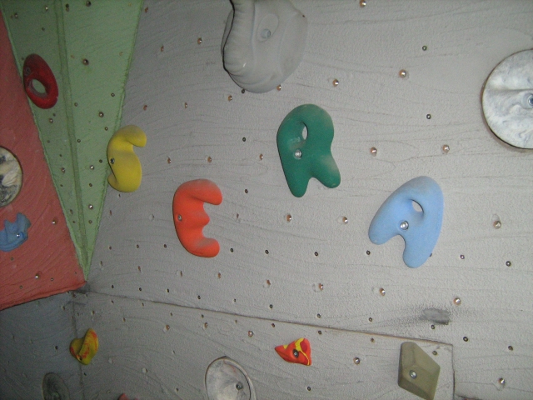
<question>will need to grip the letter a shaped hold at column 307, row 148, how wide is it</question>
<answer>Around 11 cm across.</answer>
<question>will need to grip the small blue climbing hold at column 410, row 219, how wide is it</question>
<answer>Around 13 cm across.</answer>
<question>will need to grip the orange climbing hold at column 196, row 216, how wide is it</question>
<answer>Around 12 cm across.</answer>
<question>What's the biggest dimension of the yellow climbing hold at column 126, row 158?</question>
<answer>I'd put the yellow climbing hold at column 126, row 158 at 17 cm.</answer>
